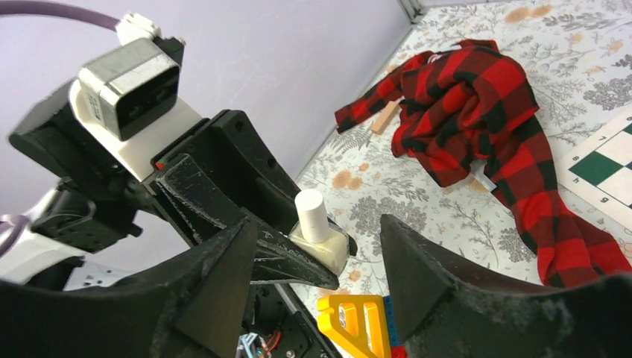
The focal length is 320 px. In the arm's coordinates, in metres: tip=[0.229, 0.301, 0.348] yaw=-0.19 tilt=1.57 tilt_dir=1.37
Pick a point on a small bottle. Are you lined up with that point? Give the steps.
Small bottle: pixel (317, 235)
Going straight down, the gripper lands at: (511, 354)
Error right in the image: about -0.023 m
Error up in the image: about 0.015 m
Image right, in the arm's axes = (cos(yaw), sin(yaw)) = (cos(-0.19), sin(-0.19)) = (0.982, -0.189)
Image up, in the arm's axes = (-sin(yaw), cos(yaw)) = (0.189, 0.982)
Move = error right * image right + error up * image up = -0.023 * (0.982, -0.189) + 0.015 * (0.189, 0.982) = (-0.020, 0.019) m
Goal = tip + move = (0.229, 0.301) + (-0.020, 0.019) = (0.209, 0.320) m
Distance to move = sqrt((-0.020)^2 + 0.019^2) = 0.028 m
Lined up (within 0.02 m)? 0.028 >= 0.02, so no
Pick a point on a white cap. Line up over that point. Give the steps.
White cap: pixel (308, 201)
Going straight down, the gripper lands at: (511, 354)
Error right in the image: about -0.012 m
Error up in the image: about 0.022 m
Image right, in the arm's axes = (cos(yaw), sin(yaw)) = (cos(-0.19), sin(-0.19)) = (0.982, -0.189)
Image up, in the arm's axes = (-sin(yaw), cos(yaw)) = (0.189, 0.982)
Move = error right * image right + error up * image up = -0.012 * (0.982, -0.189) + 0.022 * (0.189, 0.982) = (-0.008, 0.024) m
Goal = tip + move = (0.229, 0.301) + (-0.008, 0.024) = (0.221, 0.325) m
Distance to move = sqrt((-0.008)^2 + 0.024^2) = 0.025 m
Lined up to begin with (within 0.02 m)? 0.025 >= 0.02, so no
